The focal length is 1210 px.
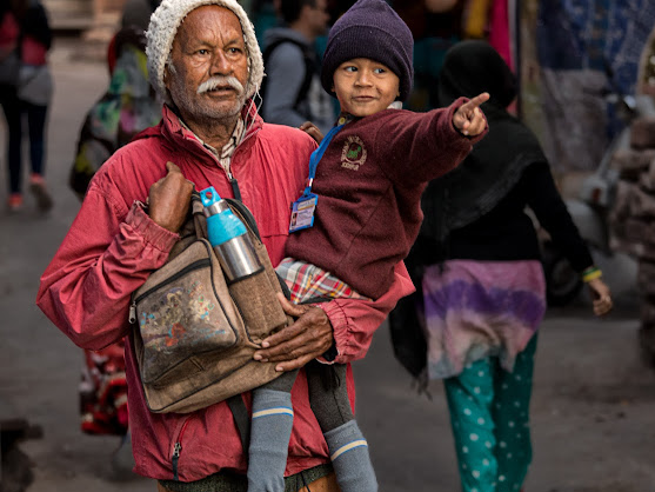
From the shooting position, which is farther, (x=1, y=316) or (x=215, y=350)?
(x=1, y=316)

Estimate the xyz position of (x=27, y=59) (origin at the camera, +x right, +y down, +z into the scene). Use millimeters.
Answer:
(-2345, -1457, 9468)

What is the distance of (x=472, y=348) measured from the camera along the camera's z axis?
4731 mm

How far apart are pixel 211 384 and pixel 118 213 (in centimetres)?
41

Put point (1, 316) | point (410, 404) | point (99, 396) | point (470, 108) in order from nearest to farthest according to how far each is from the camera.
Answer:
point (470, 108)
point (99, 396)
point (410, 404)
point (1, 316)

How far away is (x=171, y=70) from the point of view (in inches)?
102

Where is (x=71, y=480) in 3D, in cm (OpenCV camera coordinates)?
(-115, 106, 541)

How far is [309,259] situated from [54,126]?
35.2 feet

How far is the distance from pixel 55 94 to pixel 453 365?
421 inches

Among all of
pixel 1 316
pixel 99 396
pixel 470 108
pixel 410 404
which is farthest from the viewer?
pixel 1 316

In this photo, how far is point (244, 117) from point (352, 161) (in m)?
0.26

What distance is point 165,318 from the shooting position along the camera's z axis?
238cm

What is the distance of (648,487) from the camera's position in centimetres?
520

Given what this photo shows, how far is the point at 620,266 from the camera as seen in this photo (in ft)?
28.2

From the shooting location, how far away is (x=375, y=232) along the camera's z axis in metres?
2.59

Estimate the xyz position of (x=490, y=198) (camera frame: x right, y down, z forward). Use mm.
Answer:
(629, -183, 4648)

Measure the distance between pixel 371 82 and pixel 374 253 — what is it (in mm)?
401

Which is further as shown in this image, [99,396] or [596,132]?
[596,132]

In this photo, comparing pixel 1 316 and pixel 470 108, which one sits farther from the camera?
pixel 1 316

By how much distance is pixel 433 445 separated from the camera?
19.8ft

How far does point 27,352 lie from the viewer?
771 centimetres

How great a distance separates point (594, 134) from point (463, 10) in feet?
4.42

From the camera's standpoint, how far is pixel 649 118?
24.9ft
